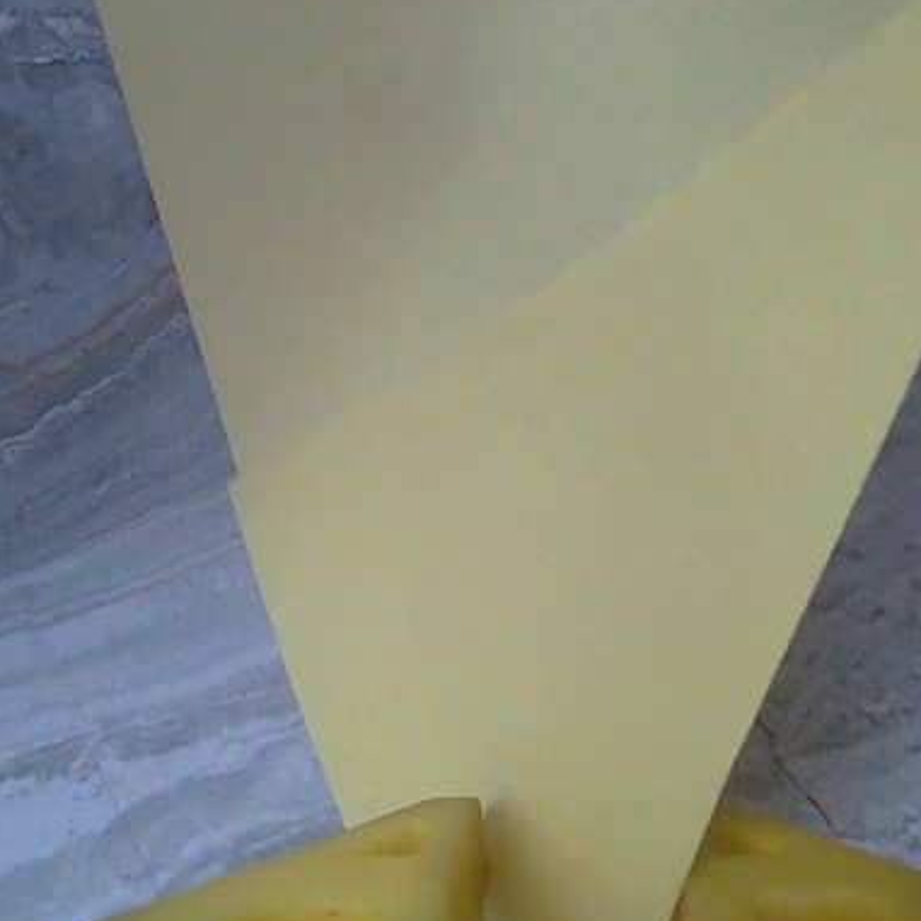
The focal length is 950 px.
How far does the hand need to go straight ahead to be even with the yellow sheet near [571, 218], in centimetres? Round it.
~4 cm.
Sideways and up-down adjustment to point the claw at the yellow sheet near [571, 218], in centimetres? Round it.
Right by 0 cm / up by 5 cm.
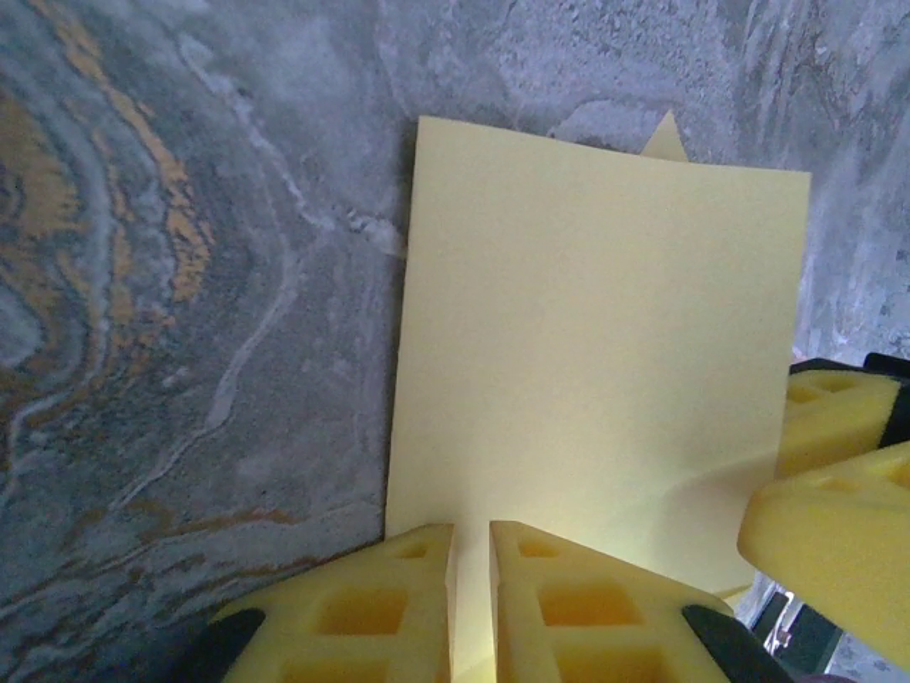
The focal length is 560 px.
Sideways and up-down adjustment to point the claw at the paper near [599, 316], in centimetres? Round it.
Right by 2 cm / up by 3 cm.
